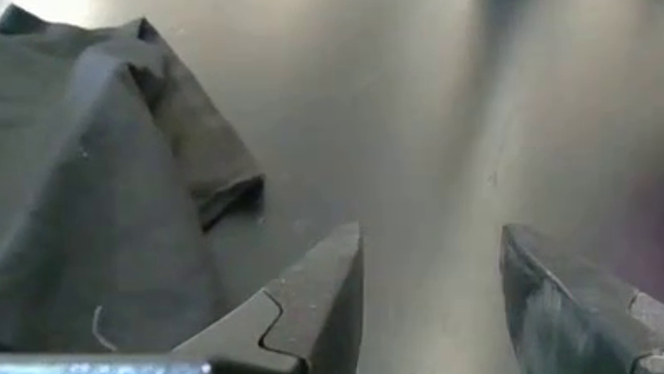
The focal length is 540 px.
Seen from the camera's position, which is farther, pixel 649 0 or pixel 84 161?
pixel 649 0

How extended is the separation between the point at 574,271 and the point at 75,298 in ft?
0.60

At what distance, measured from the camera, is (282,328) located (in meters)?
0.07

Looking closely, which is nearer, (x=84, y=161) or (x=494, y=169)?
(x=84, y=161)

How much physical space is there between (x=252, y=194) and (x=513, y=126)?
0.16 meters

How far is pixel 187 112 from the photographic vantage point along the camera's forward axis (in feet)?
1.03

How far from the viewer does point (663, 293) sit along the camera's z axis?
24.4 cm

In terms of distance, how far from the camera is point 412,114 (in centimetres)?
32.8

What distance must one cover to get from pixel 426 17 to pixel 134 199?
263 millimetres

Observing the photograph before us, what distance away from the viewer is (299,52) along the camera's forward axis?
36.8 centimetres

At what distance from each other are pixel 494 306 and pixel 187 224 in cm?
13.8

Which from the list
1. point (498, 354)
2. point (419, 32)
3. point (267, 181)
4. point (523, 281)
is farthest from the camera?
point (419, 32)

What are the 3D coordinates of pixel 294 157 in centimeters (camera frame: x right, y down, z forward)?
(-2.0, -1.6, 30.3)

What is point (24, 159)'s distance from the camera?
0.803 ft

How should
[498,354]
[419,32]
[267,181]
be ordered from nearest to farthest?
1. [498,354]
2. [267,181]
3. [419,32]

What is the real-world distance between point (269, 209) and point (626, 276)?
17.9 cm

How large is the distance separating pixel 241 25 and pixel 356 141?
14.2 cm

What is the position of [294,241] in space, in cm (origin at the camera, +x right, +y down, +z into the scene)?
(-1.7, 2.6, 26.6)

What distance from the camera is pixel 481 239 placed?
26.5 cm

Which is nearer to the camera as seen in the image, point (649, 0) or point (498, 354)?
point (498, 354)

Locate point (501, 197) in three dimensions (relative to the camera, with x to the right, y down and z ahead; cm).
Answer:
(9.1, 0.6, 28.3)

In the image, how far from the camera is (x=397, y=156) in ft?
1.00

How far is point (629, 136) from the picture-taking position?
1.031 feet
